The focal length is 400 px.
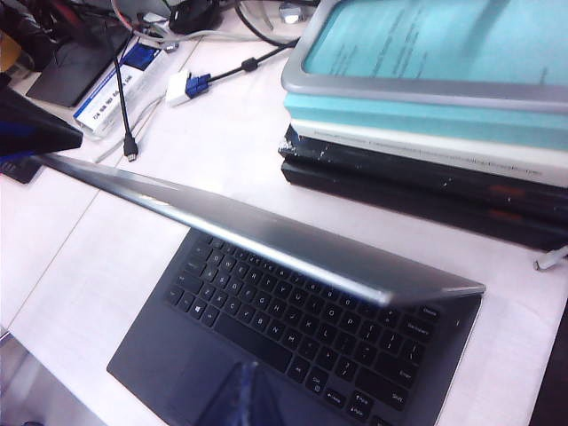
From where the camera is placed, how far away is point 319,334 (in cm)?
36.0

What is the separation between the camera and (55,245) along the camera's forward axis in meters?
0.613

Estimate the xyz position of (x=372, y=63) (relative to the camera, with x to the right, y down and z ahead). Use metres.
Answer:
(0.077, -0.137, 0.373)

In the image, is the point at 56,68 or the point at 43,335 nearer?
the point at 43,335

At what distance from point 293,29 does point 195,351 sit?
0.473 m

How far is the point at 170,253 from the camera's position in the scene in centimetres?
50.4

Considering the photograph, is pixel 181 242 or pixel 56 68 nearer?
pixel 181 242

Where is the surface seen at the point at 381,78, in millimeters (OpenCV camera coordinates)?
(80, -116, 353)

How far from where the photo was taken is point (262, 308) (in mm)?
395

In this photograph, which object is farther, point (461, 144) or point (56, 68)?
point (56, 68)

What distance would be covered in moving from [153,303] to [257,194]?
0.172m

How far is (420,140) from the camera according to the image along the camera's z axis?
346 millimetres

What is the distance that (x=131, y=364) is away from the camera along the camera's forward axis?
1.418 ft

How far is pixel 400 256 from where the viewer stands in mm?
374

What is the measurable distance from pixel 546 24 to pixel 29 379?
1957 mm

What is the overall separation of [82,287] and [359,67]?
449 mm

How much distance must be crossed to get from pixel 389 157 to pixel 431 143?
46 millimetres

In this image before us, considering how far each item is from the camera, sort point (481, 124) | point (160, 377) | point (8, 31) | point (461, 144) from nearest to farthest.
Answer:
point (481, 124), point (461, 144), point (160, 377), point (8, 31)

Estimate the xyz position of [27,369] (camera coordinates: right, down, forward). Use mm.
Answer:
(-1055, 638, 1631)

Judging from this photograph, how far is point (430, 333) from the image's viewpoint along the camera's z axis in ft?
1.059

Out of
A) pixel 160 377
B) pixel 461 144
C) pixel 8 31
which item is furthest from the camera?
pixel 8 31

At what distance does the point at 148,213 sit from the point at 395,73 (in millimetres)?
372

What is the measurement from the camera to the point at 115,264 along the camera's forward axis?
21.09 inches
